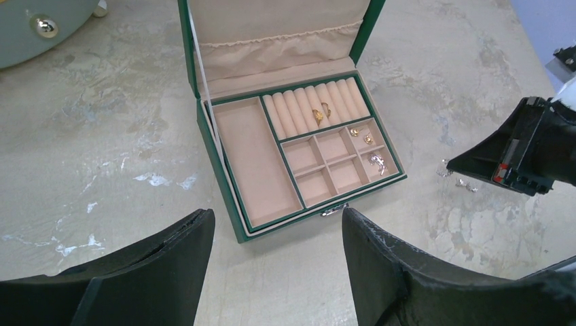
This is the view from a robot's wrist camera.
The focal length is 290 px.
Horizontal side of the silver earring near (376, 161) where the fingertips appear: left
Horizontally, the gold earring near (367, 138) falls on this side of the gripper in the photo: right
